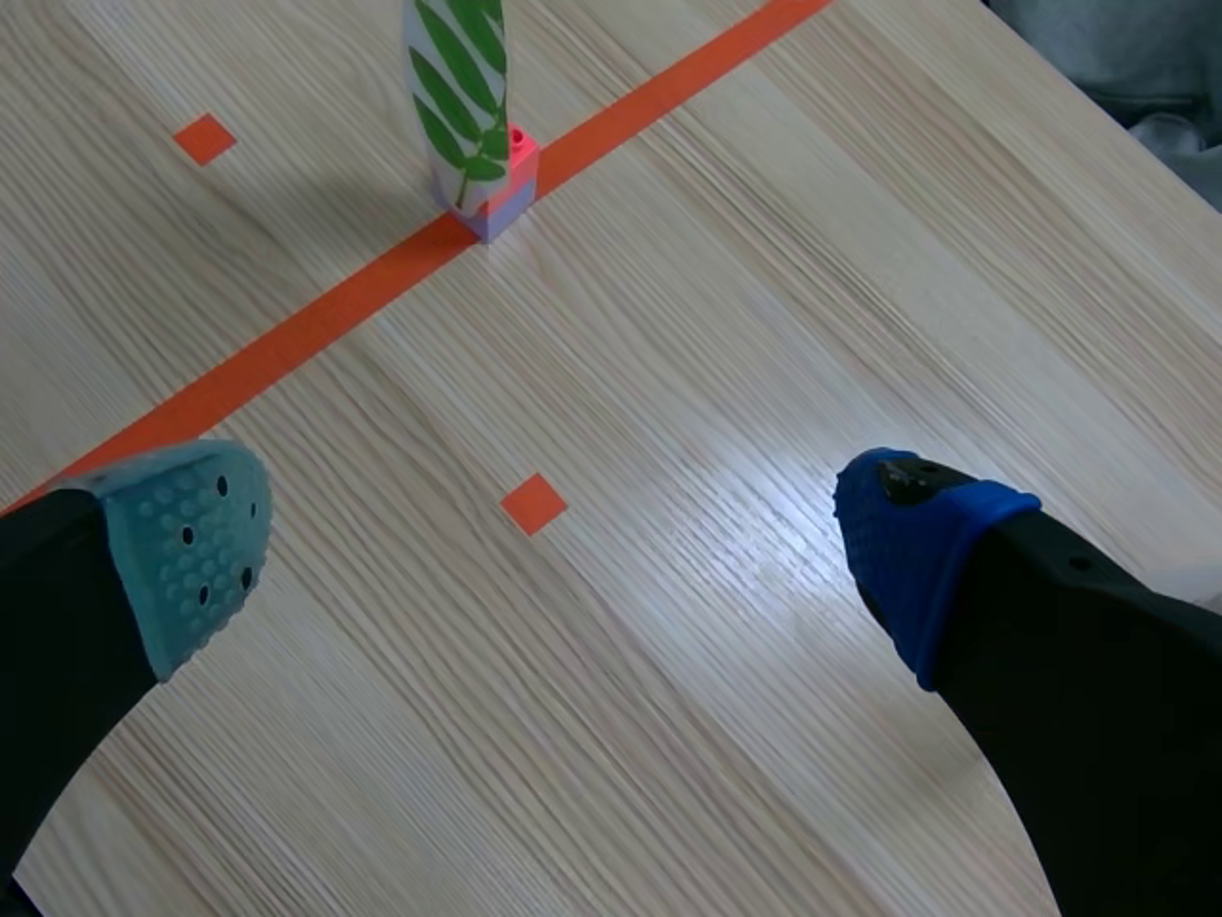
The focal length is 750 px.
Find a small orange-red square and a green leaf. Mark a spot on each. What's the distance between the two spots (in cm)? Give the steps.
Small orange-red square: pixel (531, 505), depth ≈ 30.2 cm
Green leaf: pixel (461, 65), depth ≈ 25.3 cm
Offset across the image ≈ 15.4 cm
Depth offset = 30.2 - 25.3 = 4.9 cm
Distance = √(offset across the image² + depth offset²) = √(15.4² + 4.9²) = 16.2 cm
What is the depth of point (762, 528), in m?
0.32
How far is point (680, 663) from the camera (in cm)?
29.4
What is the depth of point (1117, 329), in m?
0.37
